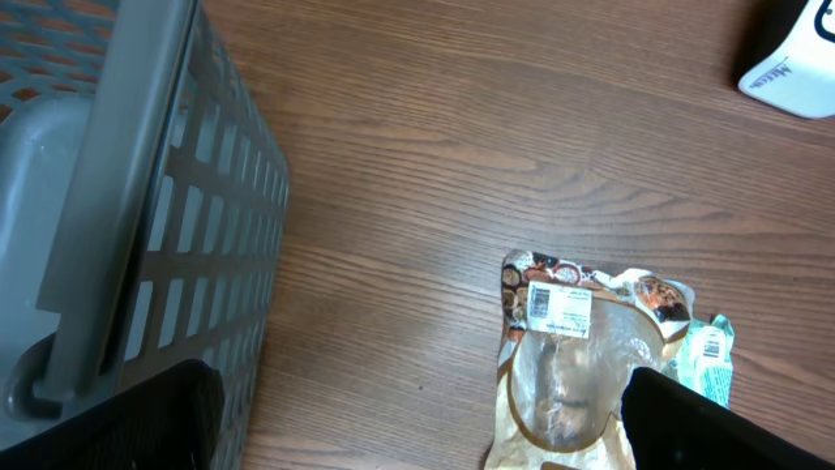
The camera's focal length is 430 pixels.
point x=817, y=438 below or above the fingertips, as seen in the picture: below
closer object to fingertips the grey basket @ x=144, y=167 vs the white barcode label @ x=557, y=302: grey basket
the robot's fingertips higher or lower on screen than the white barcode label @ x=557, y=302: lower
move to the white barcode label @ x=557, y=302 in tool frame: right: 0.111 m, down: 0.124 m and forward: 0.211 m
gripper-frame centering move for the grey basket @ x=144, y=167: left: 0.068 m and up: 0.041 m
